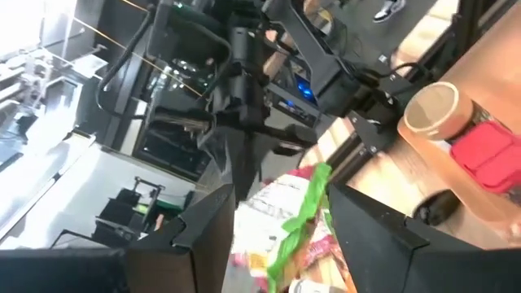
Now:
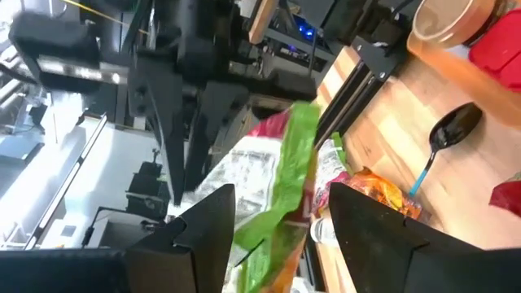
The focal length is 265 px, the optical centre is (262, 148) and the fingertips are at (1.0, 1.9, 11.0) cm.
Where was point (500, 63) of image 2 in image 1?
[475, 163]
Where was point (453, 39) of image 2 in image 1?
[437, 135]
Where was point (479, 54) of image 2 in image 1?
[459, 153]
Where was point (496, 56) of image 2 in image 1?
[472, 157]
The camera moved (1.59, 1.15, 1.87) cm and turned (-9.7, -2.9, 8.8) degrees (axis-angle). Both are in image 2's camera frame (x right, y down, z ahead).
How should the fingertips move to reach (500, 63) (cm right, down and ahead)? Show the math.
Match in image 1: (475, 163)
Lens distortion: small, but the parallax is too slight for a reliable depth
Estimated depth ≈ 20.5 cm
Right of the camera ≈ 18.7 cm
Down from the camera ≈ -6.8 cm
Offset = (right, down, depth) - fingertips = (18.7, -6.8, 20.5) - (1.0, 1.9, 11.0) = (17.7, -8.7, 9.5) cm
Would closing now pinch that exact spot? no
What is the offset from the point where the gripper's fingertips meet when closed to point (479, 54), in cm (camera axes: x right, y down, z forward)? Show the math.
Match in image 1: (459, 153)
Lens distortion: small
Corrected for the turn = (459, 153) rotated by (9.7, 2.9, -8.8) degrees = (480, 74)
Parallax in y = 74 - 54 = 20 px
Pixels from centre = 74 - 148 = -74 px
Depth = (focal length * move down - pixels from centre * move ahead) / parallax = (265 * 1.15 - (-74) * 1.87) / 20 = (304.75 - (-138.38)) / 20 = 443.13 / 20 = 22.2 cm
Right of the camera ≈ 18.6 cm
Down from the camera ≈ -8.0 cm
Offset = (right, down, depth) - fingertips = (18.6, -8.0, 22.2) - (1.0, 1.9, 11.0) = (17.6, -9.9, 11.2) cm
Would closing now pinch that exact spot? no
